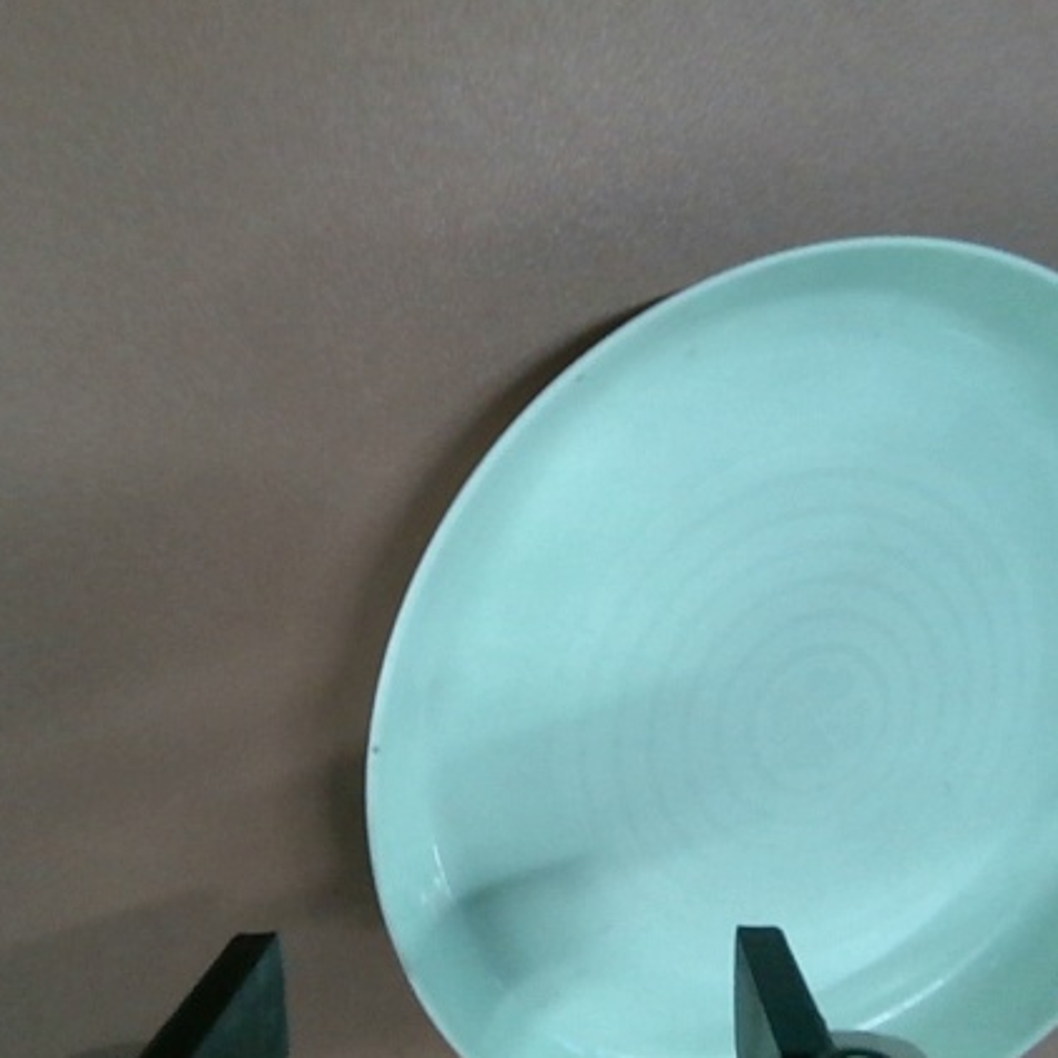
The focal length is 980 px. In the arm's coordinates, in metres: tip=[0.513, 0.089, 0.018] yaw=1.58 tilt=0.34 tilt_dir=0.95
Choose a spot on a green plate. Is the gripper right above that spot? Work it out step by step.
Green plate: at (825, 624)
Where the gripper would land: (486, 893)
Gap right in the picture ≈ 0.070 m
Gap up in the picture ≈ 0.046 m
Picture right, in the arm's axes = (cos(yaw), sin(yaw)) = (cos(1.58), sin(1.58)) = (-0.009, 1.000)
Picture up, in the arm's axes = (-sin(yaw), cos(yaw)) = (-1.000, -0.009)
Move = gap right · picture right + gap up · picture up = 0.070 · (-0.009, 1.000) + 0.046 · (-1.000, -0.009) = (-0.047, 0.070) m
Target = tip + move = (0.513, 0.089) + (-0.047, 0.070) = (0.466, 0.159) m
Distance to move = √((-0.047)² + 0.070²) = 0.084 m
Lined up (within 0.02 m)? 0.084 ≥ 0.02, so no
